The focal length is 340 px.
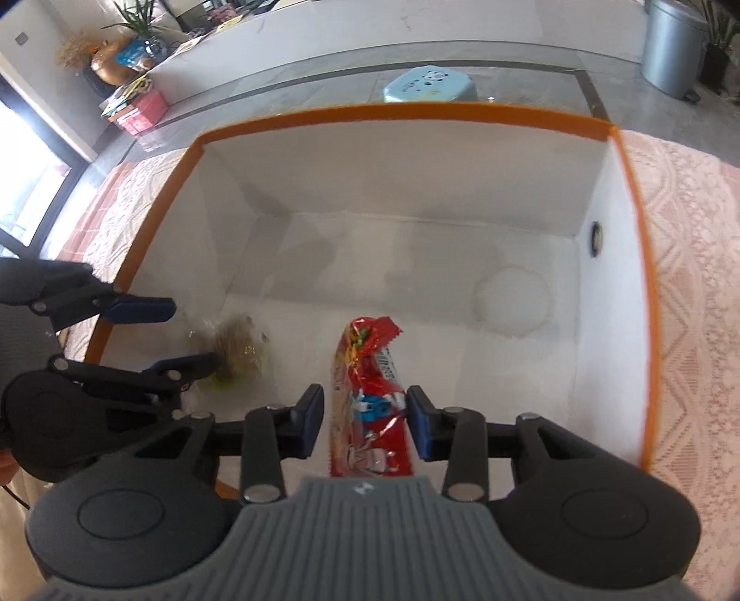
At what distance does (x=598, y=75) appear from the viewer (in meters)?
0.812

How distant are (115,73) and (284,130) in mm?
2213

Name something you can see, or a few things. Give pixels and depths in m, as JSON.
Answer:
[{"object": "red snack bag", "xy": [370, 407], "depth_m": 0.122}]

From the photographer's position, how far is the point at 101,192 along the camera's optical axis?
511 mm

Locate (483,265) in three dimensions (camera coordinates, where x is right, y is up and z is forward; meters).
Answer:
(0.085, 0.033, 0.240)

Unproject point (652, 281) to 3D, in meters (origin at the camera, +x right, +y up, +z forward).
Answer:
(0.112, 0.011, 0.101)

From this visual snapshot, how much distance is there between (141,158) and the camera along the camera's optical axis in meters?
1.425

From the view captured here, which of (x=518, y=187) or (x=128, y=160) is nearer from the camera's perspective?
(x=518, y=187)

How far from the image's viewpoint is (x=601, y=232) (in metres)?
0.165

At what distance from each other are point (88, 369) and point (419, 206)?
0.237m

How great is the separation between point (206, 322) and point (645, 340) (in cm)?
29.6

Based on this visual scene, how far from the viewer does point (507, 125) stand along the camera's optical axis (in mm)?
159

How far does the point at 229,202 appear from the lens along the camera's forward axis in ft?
0.901

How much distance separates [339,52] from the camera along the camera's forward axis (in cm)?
122.3

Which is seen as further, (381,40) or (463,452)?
(381,40)

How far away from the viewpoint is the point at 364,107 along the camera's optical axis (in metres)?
0.178

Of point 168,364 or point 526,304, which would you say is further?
point 526,304

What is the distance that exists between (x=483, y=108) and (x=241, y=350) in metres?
0.219
